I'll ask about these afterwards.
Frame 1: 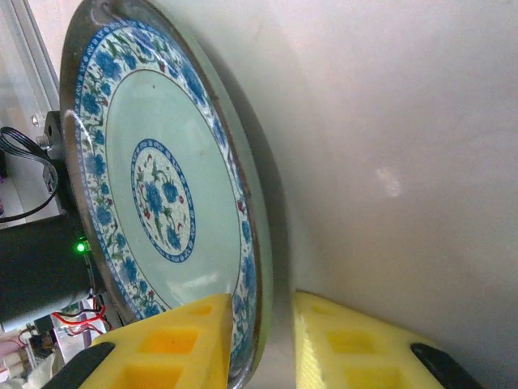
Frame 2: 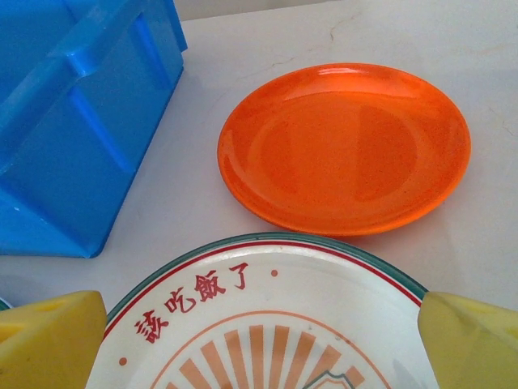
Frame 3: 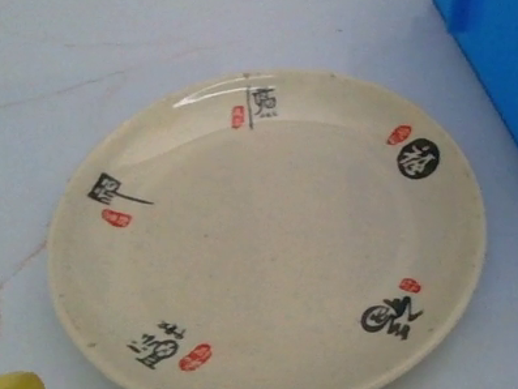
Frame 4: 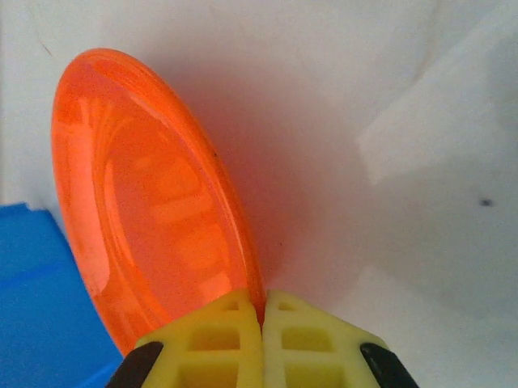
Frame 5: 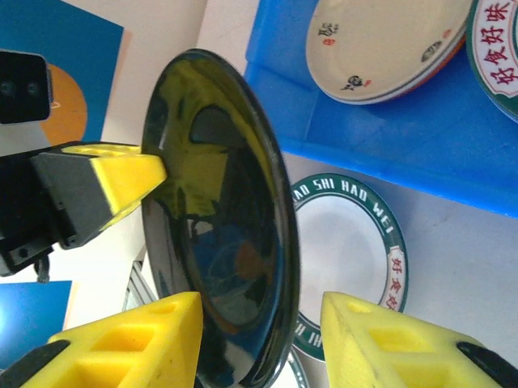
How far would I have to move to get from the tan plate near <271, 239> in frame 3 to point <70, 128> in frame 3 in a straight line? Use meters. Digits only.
0.119
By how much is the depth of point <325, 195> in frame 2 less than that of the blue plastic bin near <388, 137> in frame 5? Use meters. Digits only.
0.098
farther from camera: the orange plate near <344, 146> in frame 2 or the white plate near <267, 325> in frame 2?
orange plate
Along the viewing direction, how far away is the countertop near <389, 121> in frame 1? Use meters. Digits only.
0.059
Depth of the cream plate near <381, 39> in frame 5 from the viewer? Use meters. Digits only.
0.282
